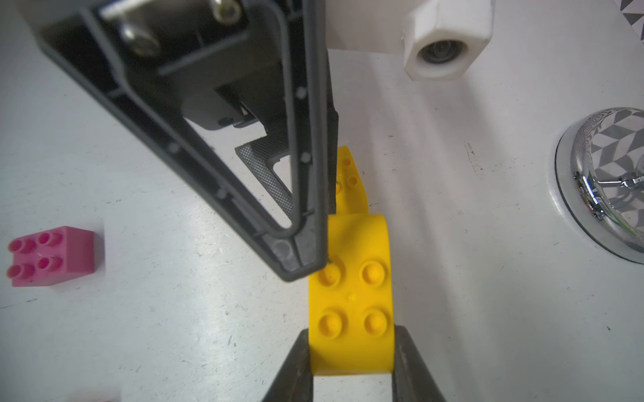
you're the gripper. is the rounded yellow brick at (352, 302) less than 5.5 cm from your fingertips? Yes
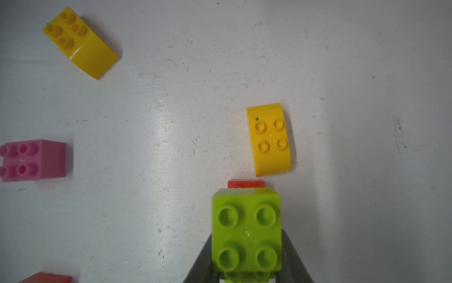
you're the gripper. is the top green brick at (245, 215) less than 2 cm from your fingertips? No
